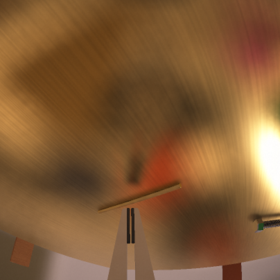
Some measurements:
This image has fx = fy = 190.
### Compute the depth of the driver bit in camera coordinates. Use centimeters.
about 12.5 centimeters

### If I wanted my jaws lined up with the driver bit, how far would I slide sideways (centimeters)?
0.8 centimeters right

